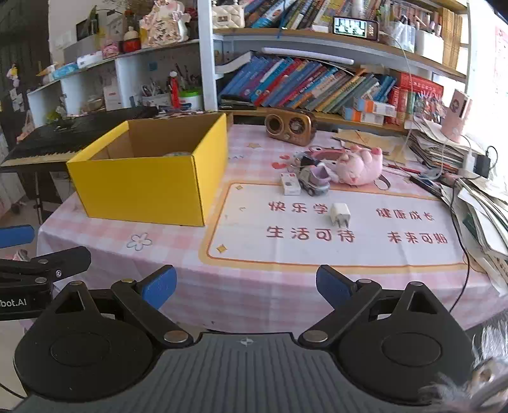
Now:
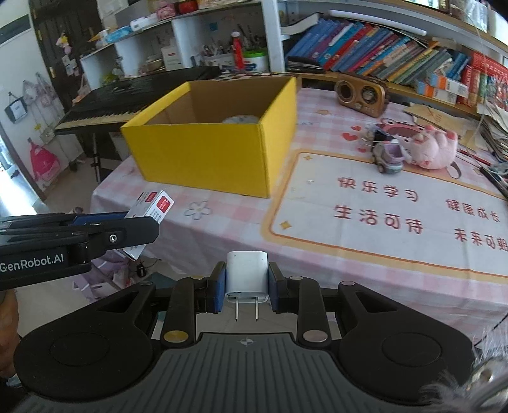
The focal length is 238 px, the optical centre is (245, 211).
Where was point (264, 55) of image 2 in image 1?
[199, 94]
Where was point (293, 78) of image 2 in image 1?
[224, 114]
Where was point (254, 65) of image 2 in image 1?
[189, 105]
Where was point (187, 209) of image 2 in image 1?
[129, 241]
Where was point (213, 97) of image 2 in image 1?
[150, 136]
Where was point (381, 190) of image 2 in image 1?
[311, 209]
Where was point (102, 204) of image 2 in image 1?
[48, 241]
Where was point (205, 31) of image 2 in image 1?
[145, 71]
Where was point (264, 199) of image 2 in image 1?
[200, 227]
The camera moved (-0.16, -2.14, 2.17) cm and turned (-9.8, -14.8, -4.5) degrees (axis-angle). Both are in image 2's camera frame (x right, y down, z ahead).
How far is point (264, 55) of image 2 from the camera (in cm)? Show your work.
Match in image 1: (199, 94)
Lens distortion: too large to triangulate
Estimated depth: about 71.3 cm
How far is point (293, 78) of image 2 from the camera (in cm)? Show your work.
Match in image 1: (224, 114)
Lens distortion: too large to triangulate
Estimated depth: about 37.5 cm
